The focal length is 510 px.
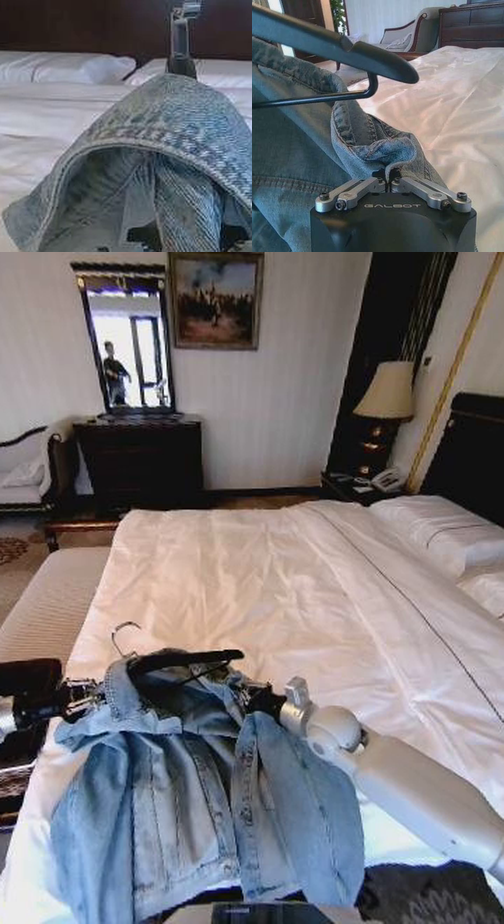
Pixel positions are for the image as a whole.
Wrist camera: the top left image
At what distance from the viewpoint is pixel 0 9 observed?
2.336 m

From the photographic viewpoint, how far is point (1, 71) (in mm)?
1963

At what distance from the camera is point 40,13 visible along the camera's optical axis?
227.0cm

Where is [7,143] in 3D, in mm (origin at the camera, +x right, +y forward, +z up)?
(-250, 1096, -38)

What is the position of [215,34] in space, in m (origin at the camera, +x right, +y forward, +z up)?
(0.361, 2.030, 0.370)

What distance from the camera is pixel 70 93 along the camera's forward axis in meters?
1.380

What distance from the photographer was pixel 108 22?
216.9cm

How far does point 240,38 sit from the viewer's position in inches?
78.62

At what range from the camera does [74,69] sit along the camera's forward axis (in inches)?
73.82

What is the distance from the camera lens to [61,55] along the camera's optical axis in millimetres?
2153

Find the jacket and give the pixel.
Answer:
(185, 180)

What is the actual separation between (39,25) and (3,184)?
1.486m
